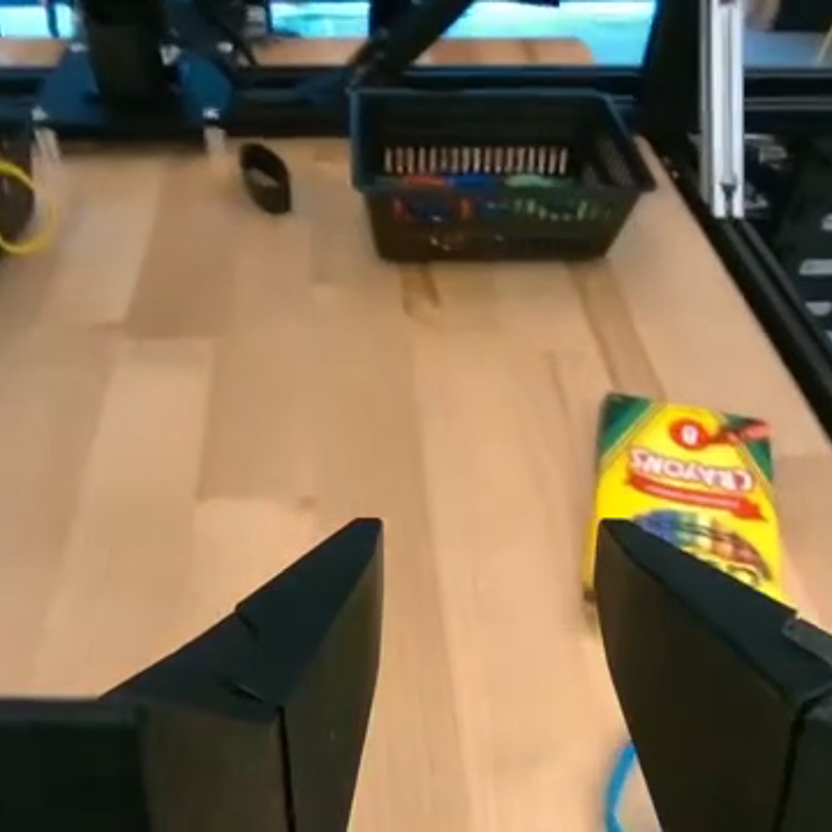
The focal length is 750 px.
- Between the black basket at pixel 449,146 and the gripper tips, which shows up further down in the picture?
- The gripper tips.
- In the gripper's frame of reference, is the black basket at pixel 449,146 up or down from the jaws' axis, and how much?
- Up: 5.9 cm.
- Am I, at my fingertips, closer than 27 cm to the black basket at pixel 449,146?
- Nope.
